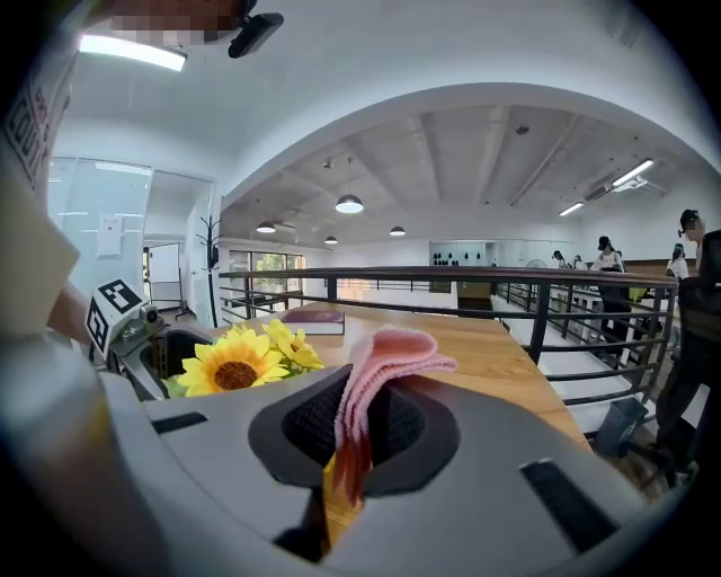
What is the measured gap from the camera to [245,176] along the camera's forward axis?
5.496ft

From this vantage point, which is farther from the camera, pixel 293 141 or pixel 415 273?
pixel 293 141

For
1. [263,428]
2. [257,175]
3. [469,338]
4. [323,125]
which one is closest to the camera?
[263,428]

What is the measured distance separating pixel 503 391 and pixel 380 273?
0.82 m

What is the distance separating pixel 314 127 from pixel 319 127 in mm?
69

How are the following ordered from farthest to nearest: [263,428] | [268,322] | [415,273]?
[415,273] > [268,322] > [263,428]

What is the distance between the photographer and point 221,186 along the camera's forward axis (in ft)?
6.18

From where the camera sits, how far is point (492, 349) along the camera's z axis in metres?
0.39

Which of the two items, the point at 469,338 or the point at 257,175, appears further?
the point at 257,175

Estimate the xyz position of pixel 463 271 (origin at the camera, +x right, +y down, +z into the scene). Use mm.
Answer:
(511, -60, 779)

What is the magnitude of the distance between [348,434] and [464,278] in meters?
0.88

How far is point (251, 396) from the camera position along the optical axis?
0.06 meters

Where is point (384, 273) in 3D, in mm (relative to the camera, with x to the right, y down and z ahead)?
(135, -56, 978)

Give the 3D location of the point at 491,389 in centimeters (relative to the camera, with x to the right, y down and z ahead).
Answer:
(24.2, 19.8, 24.1)

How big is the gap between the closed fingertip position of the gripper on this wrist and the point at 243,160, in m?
2.87

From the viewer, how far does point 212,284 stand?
1.83m

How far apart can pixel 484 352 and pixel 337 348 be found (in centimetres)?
40.5

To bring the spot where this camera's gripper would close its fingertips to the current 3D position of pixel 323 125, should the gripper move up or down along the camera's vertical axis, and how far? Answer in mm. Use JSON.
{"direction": "up", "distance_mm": 1302}

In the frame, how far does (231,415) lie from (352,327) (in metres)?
0.59

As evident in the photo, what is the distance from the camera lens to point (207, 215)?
1.84 meters

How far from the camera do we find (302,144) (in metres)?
1.24

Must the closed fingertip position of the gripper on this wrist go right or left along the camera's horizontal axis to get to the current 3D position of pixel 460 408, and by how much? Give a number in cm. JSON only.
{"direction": "right", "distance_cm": 4.5}

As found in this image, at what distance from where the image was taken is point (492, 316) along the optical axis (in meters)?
0.72

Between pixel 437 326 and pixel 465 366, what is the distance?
0.29 metres

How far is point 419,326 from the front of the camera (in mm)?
623

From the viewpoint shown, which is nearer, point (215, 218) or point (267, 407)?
point (267, 407)

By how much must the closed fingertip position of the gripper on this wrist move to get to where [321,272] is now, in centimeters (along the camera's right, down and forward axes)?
(-28.1, -13.2, 111.1)
